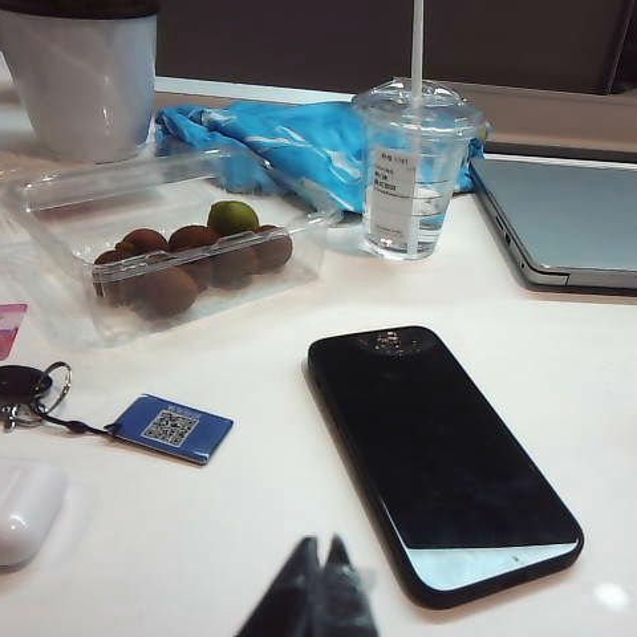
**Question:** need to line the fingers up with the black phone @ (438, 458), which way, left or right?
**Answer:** right

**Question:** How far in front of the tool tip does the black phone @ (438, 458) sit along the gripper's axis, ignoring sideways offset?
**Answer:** 0.151m

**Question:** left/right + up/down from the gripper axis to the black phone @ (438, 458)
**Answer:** right by 0.035m, down by 0.114m

